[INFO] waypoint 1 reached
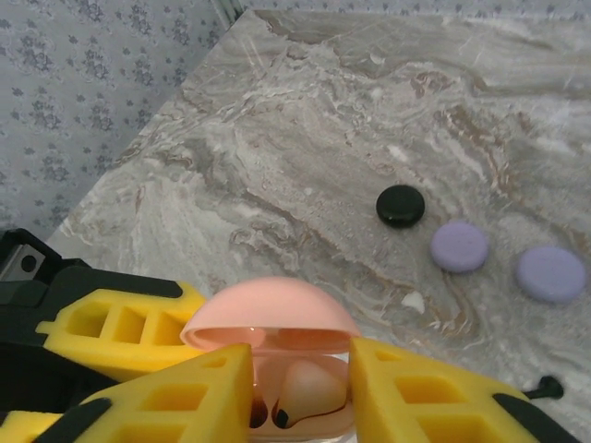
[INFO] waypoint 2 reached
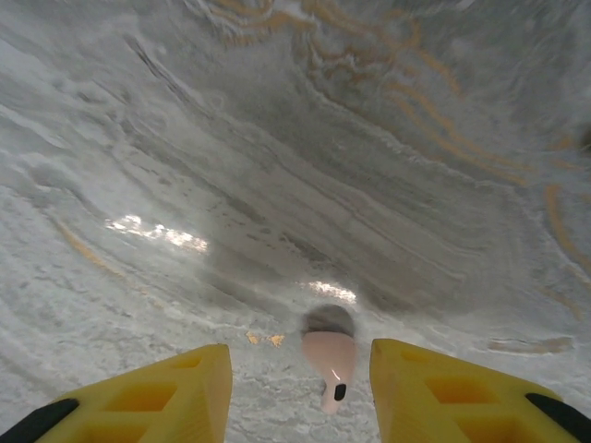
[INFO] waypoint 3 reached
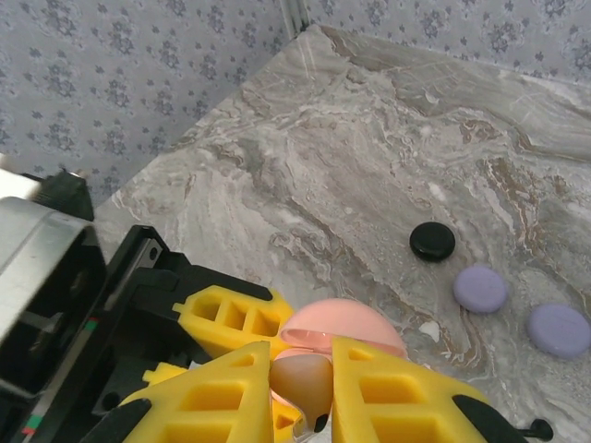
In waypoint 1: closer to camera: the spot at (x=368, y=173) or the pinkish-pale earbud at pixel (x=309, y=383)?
Should be the pinkish-pale earbud at pixel (x=309, y=383).
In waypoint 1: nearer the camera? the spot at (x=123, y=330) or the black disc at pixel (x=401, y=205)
Looks like the spot at (x=123, y=330).
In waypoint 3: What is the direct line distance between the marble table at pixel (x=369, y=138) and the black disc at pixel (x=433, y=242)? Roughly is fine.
Looks like 204 millimetres.
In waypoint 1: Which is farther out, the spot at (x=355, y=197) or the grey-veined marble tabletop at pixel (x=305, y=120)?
It's the grey-veined marble tabletop at pixel (x=305, y=120).
